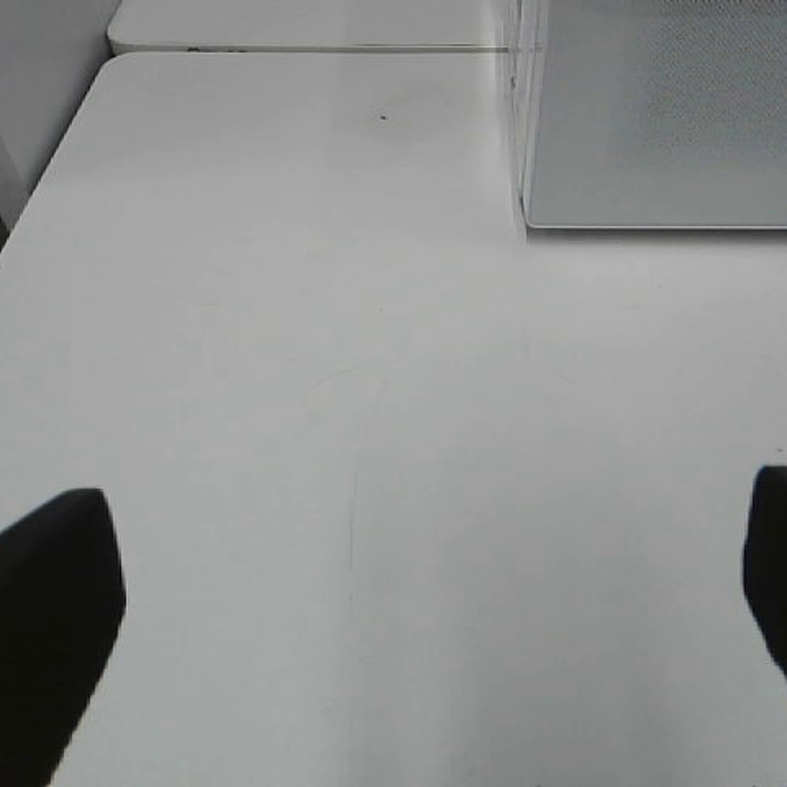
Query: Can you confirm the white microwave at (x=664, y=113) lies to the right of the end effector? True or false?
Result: true
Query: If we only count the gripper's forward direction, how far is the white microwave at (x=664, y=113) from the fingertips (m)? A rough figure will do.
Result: 0.38
